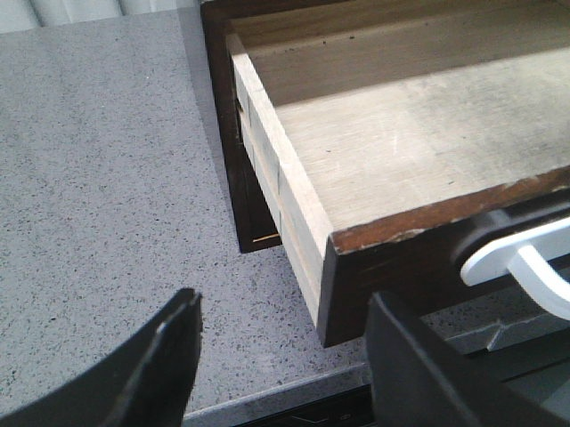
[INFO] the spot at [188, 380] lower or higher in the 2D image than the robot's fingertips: lower
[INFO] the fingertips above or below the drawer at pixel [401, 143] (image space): below
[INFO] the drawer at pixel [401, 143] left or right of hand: right
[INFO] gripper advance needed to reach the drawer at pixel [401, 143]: 18.2 centimeters
